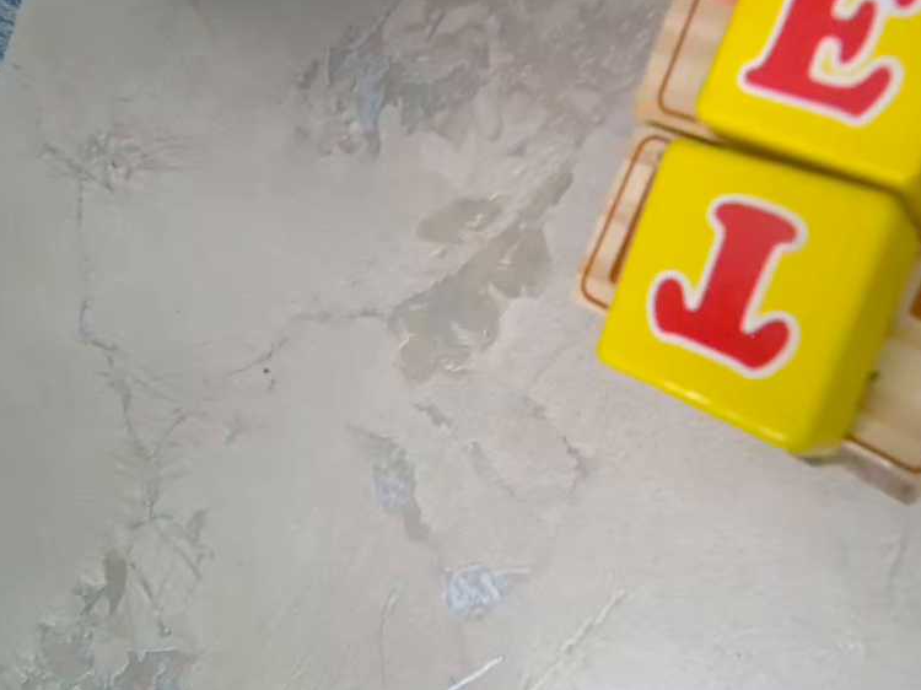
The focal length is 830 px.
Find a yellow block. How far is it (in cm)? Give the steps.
Pixel: (765, 267)
Edge pixels: (711, 414), (801, 170)
Size in pixels = √((801 - 711)² + (414 - 170)²) = 260 px
Actual size ≈ 2.9 cm
Depth = focal length · actual size / size in pixels = 830 · 2.9 / 260 = 9.3 cm
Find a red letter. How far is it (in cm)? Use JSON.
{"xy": [716, 323], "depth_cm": 10.0}
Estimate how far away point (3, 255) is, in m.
0.392
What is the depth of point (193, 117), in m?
0.321
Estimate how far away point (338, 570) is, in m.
0.251
